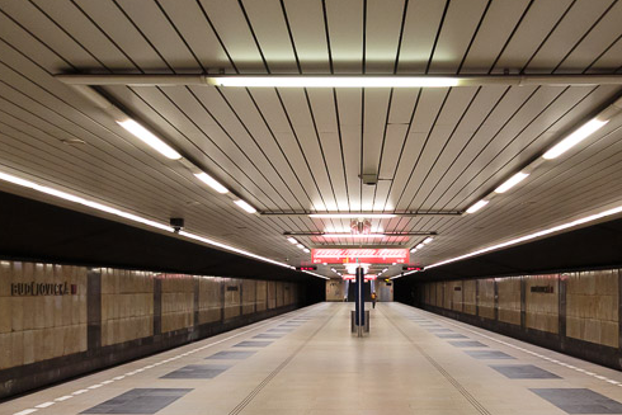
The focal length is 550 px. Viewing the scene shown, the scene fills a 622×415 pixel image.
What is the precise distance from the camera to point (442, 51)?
13.4 feet

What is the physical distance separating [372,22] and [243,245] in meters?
15.0

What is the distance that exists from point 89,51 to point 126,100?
3.08 ft

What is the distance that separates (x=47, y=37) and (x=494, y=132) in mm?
4142

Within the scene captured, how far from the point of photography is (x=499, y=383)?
10.3 metres

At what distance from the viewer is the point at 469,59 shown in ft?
13.8

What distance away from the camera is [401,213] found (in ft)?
39.7

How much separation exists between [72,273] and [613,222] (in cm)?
1159

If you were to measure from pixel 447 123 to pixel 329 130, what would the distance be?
3.99 ft

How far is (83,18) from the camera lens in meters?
3.84

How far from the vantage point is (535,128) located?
5715mm

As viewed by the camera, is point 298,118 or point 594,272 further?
point 594,272

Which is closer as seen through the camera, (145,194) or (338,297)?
(145,194)

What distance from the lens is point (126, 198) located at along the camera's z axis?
958 cm

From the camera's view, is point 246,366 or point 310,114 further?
point 246,366

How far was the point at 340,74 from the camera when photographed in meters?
4.45

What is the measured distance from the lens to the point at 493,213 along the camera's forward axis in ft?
37.8

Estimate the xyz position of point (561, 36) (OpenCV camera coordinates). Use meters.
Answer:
(1.71, -1.11, 3.81)

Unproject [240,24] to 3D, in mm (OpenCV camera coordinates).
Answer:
(-416, -1117, 3851)

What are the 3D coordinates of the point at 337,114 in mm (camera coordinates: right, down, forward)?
(294, -819, 5467)

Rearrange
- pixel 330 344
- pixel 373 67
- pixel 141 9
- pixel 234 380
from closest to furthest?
pixel 141 9 < pixel 373 67 < pixel 234 380 < pixel 330 344

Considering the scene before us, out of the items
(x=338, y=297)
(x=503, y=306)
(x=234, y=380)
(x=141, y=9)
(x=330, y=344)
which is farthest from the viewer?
(x=338, y=297)

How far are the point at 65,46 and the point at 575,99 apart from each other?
409 centimetres
